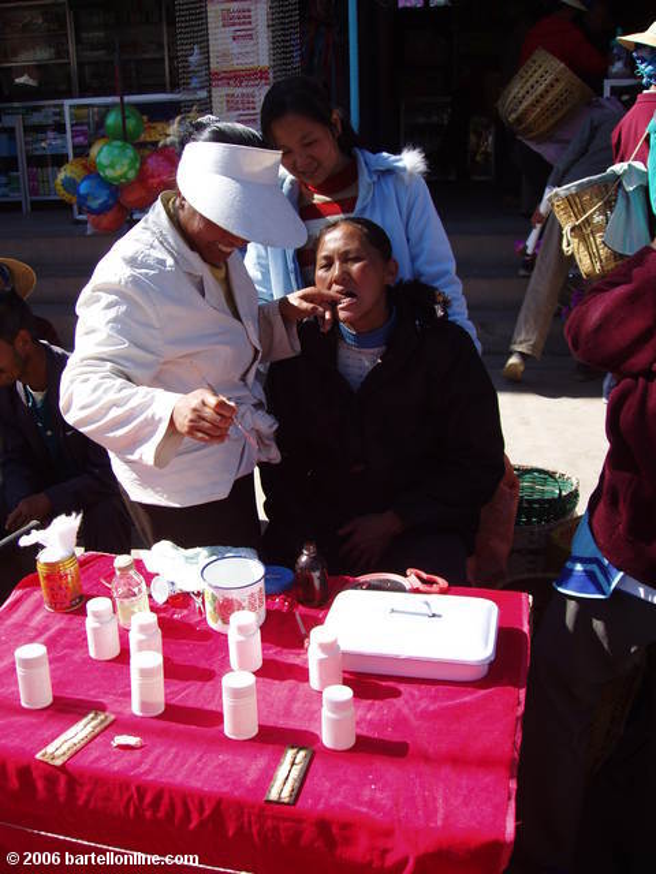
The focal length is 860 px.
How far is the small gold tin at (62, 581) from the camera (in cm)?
195.2
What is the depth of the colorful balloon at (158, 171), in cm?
628.1
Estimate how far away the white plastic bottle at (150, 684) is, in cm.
155.9
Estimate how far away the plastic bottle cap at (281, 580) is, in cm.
204.9
